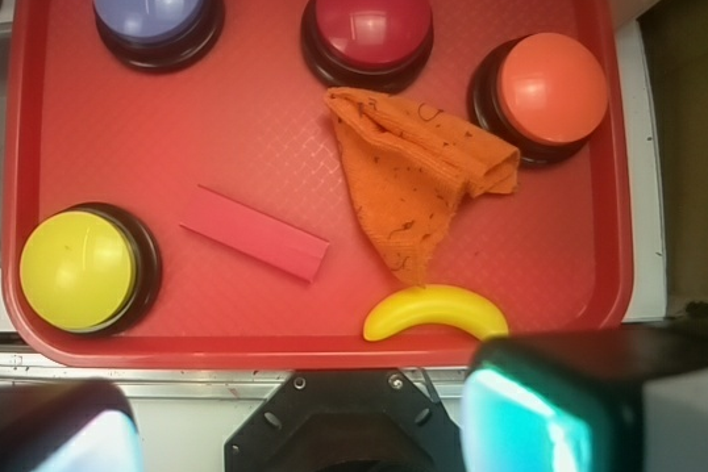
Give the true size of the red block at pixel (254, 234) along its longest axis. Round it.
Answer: 9 cm.
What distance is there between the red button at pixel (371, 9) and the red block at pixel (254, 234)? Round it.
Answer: 15 cm.
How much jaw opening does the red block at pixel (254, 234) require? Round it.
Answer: 3 cm.
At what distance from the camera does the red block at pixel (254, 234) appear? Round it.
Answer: 27 cm.
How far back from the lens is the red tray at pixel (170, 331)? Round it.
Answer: 28 cm.
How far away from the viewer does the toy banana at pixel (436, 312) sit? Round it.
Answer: 26 cm.
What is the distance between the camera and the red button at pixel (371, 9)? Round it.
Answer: 25 cm.
